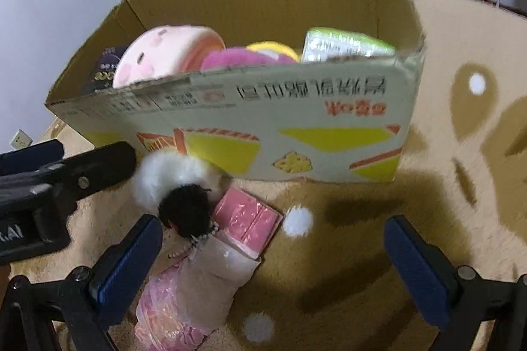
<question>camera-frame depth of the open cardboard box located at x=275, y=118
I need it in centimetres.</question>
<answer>11.6 cm</answer>
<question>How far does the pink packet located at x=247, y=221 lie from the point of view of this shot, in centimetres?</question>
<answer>15.2 cm</answer>
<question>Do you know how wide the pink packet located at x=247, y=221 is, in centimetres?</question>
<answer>2.8 cm</answer>
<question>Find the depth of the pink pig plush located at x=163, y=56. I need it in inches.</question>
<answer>5.4 in</answer>
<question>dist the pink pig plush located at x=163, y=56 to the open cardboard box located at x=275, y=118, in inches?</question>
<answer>3.1 in</answer>
